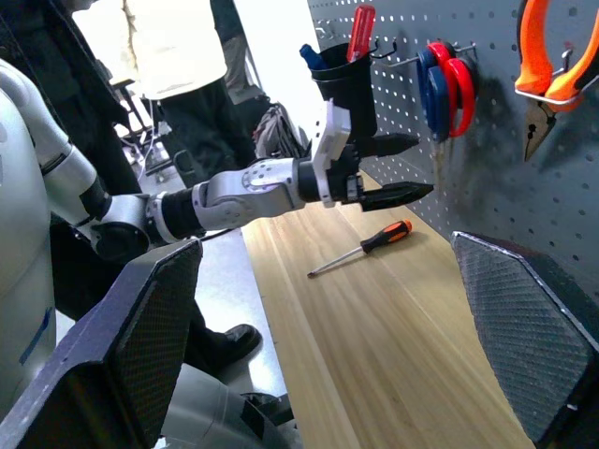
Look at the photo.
Operator: Which lies at the greater depth: the spot at (86,48) or the spot at (174,206)?
Robot: The spot at (86,48)
Operator: Find the distance between the spot at (174,206) and the spot at (439,356).
Robot: About 353 millimetres
Operator: Please tell me the depth of the spot at (288,233) as seen from the camera.
Robot: About 685 millimetres
Operator: The spot at (513,358): more than 180 millimetres from the lens or not? (yes/no)
Robot: No
Operator: Compare the depth of the spot at (405,51) and the spot at (523,185). Which is farther?
Robot: The spot at (405,51)
Operator: Now find how far the spot at (86,48) is from the spot at (405,51).
Robot: About 739 millimetres
Operator: Can you measure the spot at (523,185) to the spot at (513,358)?
Robot: About 331 millimetres
Operator: How far away does the spot at (439,356) sit from the point where this was shot?
Robot: About 393 millimetres
